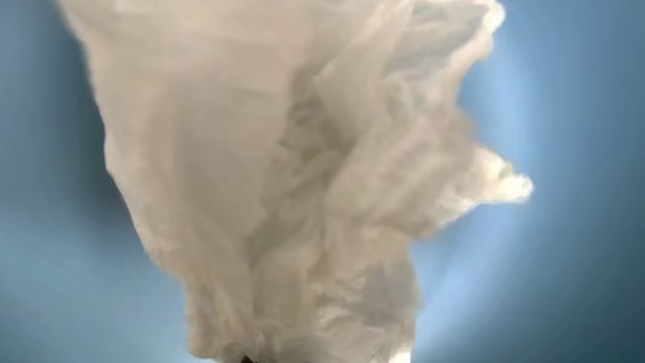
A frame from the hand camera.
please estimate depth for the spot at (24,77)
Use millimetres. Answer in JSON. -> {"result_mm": 113}
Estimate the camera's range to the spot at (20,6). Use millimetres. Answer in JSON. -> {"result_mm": 105}
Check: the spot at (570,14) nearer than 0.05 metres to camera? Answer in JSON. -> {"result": false}
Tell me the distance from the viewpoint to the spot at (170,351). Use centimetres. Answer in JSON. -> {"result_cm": 13.3}
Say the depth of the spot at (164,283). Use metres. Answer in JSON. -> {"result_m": 0.130}
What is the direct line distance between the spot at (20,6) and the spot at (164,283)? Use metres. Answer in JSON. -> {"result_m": 0.076}
